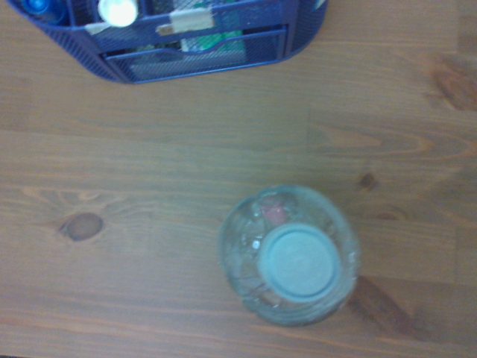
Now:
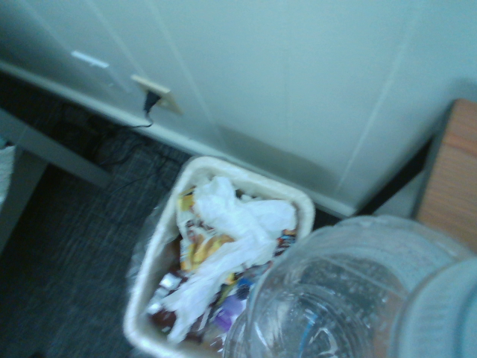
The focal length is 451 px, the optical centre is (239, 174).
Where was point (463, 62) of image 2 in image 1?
out of view
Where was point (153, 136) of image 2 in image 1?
out of view
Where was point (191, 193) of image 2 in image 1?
out of view
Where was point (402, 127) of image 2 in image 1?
out of view
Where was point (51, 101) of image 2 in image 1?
out of view
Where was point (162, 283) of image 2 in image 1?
out of view
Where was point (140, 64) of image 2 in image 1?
out of view
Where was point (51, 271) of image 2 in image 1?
out of view
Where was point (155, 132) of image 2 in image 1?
out of view
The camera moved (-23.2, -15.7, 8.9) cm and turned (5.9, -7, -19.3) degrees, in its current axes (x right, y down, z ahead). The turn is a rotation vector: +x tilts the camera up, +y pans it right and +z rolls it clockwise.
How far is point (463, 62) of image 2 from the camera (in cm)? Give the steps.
Match in image 1: out of view, so can't triangulate
Depth ~ 36.7 cm
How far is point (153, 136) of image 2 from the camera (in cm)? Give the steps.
Match in image 1: out of view, so can't triangulate
Depth ~ 102.6 cm
